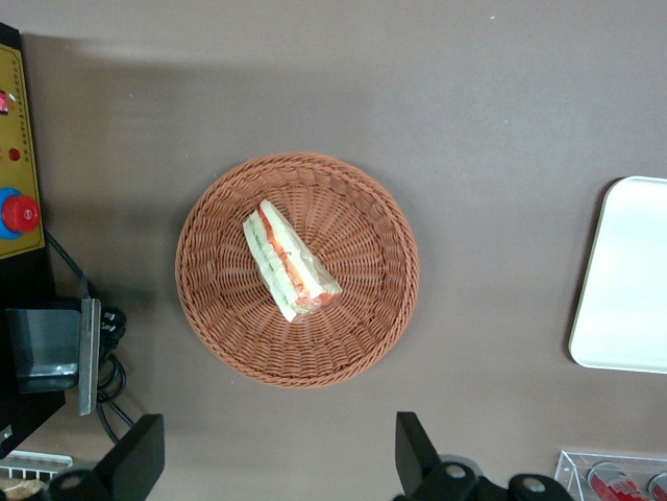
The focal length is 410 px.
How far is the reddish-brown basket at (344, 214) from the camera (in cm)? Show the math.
Actual size ≈ 29.8 cm
Opposite edges: (176, 269), (418, 269)
Apparent size = 418 − 176 = 242 px
Distance from the camera = focal length × actual size ÷ apparent size = 410 × 29.8 ÷ 242 = 50.5 cm
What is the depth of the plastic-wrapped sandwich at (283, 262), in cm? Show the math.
Actual size ≈ 5.8 cm
Opposite edges: (264, 278), (304, 245)
Apparent size = √((304 − 264)² + (278 − 245)²) = 52 px
Distance from the camera = focal length × actual size ÷ apparent size = 410 × 5.8 ÷ 52 = 45.7 cm
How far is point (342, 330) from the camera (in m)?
0.554
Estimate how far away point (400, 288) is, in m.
0.508
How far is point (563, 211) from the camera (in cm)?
52.9
